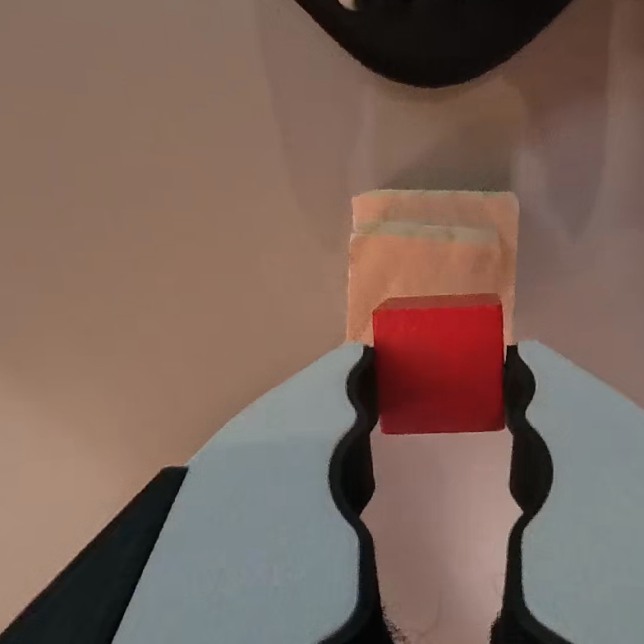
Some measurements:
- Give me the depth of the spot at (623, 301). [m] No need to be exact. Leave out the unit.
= 0.24
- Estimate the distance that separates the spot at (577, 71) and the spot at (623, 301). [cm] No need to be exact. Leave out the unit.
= 8
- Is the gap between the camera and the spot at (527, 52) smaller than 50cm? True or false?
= true
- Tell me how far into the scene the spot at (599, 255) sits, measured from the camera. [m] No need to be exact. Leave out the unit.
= 0.24
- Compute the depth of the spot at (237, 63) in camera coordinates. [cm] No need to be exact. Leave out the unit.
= 26
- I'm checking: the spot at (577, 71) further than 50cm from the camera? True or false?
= false
